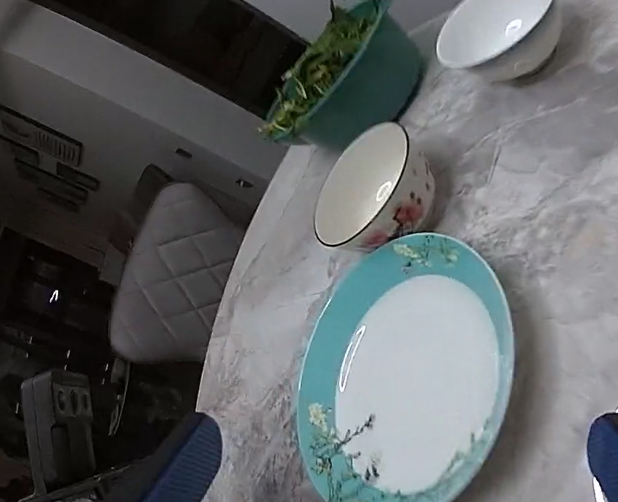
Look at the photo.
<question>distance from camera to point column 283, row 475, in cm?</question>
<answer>44.6</answer>
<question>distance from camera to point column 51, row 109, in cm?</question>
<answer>214.7</answer>
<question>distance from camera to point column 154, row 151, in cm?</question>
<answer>224.7</answer>
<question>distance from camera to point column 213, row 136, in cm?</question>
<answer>219.8</answer>
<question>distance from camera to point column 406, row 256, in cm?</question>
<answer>37.2</answer>
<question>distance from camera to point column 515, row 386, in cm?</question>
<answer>22.4</answer>
